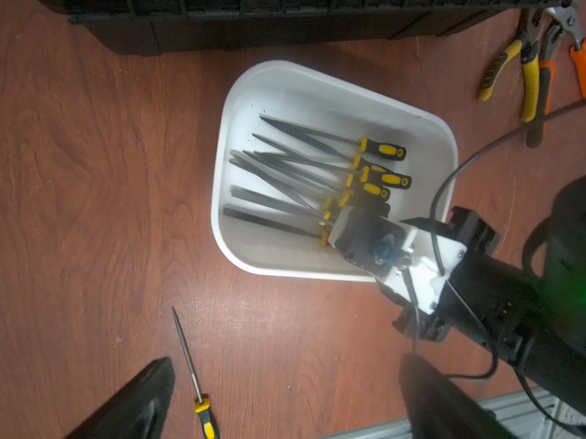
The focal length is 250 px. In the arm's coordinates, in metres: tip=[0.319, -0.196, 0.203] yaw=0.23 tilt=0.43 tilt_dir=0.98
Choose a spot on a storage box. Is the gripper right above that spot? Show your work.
Storage box: at (221, 152)
Going straight down, the gripper lands at: (242, 261)
Offset right in the picture ~ -0.013 m
Offset up in the picture ~ 0.084 m
Picture right, in the arm's axes = (cos(yaw), sin(yaw)) = (cos(0.23), sin(0.23)) = (0.974, 0.228)
Picture up, in the arm's axes = (-sin(yaw), cos(yaw)) = (-0.228, 0.974)
Move = offset right * picture right + offset up * picture up = -0.013 * (0.974, 0.228) + 0.084 * (-0.228, 0.974) = (-0.032, 0.079) m
Target = tip + move = (0.319, -0.196) + (-0.032, 0.079) = (0.287, -0.117) m
Length of the move = sqrt((-0.032)**2 + 0.079**2) = 0.085 m
Lined up (within 0.02 m)? 0.085 >= 0.02, so no
